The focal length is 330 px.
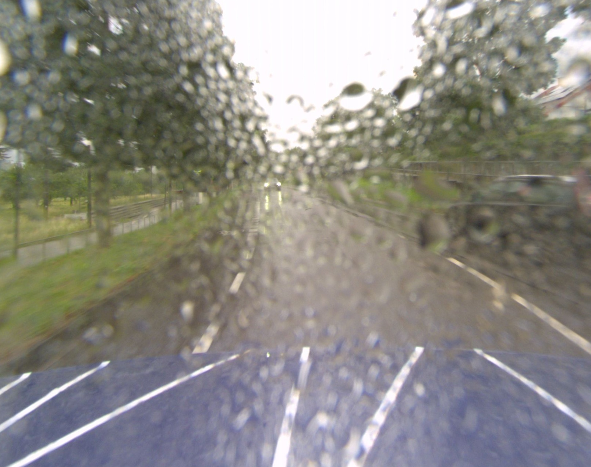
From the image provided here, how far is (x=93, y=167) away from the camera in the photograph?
268 inches

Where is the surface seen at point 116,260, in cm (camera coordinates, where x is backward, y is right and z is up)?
(-637, -323, -46)

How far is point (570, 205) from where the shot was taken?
5160mm

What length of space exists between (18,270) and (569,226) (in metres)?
15.7

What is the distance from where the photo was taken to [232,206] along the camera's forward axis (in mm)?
19244

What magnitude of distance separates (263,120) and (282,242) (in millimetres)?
28508

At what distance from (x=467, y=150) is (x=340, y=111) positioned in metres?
35.5

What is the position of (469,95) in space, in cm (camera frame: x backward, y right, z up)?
(-1549, 868, 680)

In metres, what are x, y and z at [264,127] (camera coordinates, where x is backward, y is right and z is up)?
(-34.56, -3.29, 11.27)

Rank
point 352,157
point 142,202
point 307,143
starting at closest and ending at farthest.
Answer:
1. point 352,157
2. point 307,143
3. point 142,202

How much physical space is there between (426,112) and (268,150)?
16007 mm

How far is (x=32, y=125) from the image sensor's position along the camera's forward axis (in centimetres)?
587

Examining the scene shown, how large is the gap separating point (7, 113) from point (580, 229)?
966cm

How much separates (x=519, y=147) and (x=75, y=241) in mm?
25159

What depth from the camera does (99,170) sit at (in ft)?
22.8

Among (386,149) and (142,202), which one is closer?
(386,149)

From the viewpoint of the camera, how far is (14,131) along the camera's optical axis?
20.9 ft

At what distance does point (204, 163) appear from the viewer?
1597 centimetres

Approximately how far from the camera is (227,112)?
1663 cm

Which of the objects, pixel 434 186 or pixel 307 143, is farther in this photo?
pixel 307 143

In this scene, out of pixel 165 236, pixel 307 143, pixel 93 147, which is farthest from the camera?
pixel 307 143

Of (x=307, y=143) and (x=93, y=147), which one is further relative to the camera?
(x=307, y=143)

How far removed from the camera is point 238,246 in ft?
28.4
